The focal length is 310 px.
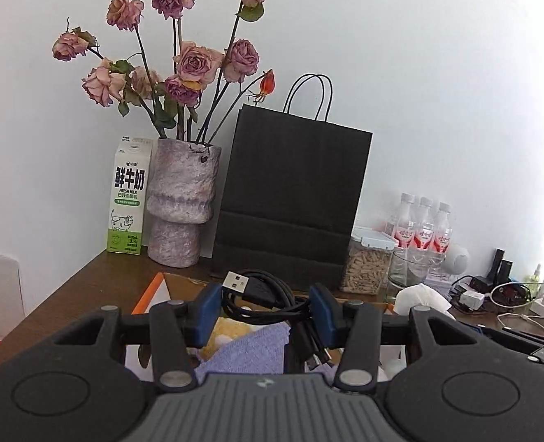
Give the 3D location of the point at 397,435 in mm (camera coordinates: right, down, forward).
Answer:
(22, 38, 41)

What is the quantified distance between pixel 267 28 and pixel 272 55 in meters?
0.068

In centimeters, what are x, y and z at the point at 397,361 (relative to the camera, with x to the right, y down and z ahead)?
(14.0, 15.8, 29.7)

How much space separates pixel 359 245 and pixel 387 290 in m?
0.120

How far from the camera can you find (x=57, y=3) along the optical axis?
1.661 ft

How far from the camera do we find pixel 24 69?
539 mm

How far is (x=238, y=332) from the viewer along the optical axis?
0.307m

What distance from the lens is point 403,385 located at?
0.179 ft

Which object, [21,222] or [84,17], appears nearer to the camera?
[84,17]

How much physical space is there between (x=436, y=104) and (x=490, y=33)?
1.199 feet

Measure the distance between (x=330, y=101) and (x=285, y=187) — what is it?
0.237 metres

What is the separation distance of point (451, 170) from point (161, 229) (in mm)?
705

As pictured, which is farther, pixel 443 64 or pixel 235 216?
pixel 443 64

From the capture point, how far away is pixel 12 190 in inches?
23.93

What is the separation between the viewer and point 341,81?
2.055 ft

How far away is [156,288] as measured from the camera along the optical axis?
1.115 ft

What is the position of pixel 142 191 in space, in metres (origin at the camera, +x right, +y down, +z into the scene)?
(-0.251, -0.056, 0.560)

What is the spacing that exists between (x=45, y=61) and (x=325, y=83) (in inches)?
27.91

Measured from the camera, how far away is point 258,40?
591 mm

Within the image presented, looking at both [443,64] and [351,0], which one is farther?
[443,64]

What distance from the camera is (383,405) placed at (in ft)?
0.168
